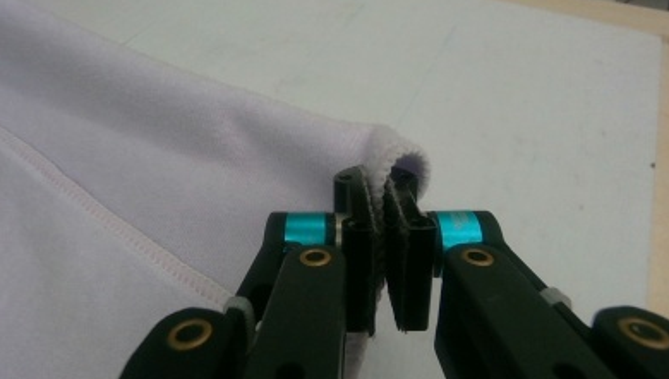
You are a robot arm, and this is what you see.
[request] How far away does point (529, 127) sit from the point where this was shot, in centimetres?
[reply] 19.8cm from the camera.
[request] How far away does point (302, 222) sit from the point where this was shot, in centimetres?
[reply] 8.6cm from the camera.
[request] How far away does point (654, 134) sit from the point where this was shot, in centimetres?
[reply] 19.3cm from the camera.
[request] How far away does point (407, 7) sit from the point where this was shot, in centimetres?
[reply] 27.4cm from the camera.
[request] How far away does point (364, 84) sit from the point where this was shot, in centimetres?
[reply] 22.4cm from the camera.
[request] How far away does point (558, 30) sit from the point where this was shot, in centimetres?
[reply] 25.0cm from the camera.
